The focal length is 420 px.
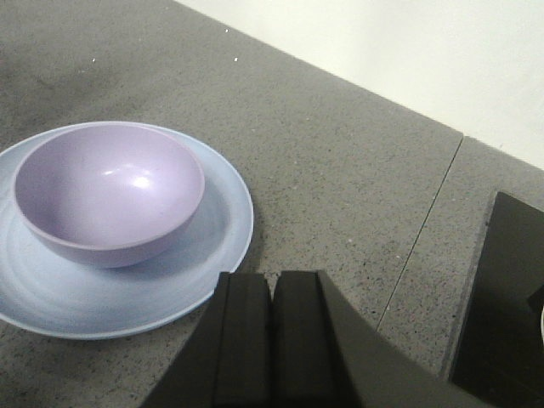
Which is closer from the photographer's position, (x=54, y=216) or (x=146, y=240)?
(x=146, y=240)

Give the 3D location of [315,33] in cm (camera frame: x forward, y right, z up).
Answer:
(63.7, 6.2, 23.8)

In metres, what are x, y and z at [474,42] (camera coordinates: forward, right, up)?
(0.535, 0.251, 0.188)

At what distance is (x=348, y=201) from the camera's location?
0.445 meters

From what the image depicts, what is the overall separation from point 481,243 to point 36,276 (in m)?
0.410

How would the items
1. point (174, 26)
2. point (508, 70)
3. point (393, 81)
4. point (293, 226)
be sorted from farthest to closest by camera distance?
point (174, 26)
point (393, 81)
point (508, 70)
point (293, 226)

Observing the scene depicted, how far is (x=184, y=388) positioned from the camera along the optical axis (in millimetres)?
70

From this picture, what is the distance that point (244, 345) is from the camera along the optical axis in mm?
83

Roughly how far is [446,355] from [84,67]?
50.8 cm

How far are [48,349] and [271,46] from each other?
54.8 centimetres

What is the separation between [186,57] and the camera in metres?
0.603

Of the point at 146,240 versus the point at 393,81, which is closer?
the point at 146,240

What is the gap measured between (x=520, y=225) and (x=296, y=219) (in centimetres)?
25.5

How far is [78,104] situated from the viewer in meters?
0.473

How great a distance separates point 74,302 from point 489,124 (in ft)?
1.779

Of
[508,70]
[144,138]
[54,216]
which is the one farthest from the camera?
[508,70]

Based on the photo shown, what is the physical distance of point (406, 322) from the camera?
13.82 inches

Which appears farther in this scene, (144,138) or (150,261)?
(144,138)

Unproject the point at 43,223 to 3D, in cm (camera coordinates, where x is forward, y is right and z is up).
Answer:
(30.6, -16.7, -2.3)

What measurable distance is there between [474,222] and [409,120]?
192 millimetres

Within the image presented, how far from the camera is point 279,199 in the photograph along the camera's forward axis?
42.6 centimetres

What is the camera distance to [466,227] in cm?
45.5

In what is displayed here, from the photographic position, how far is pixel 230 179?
0.396 m
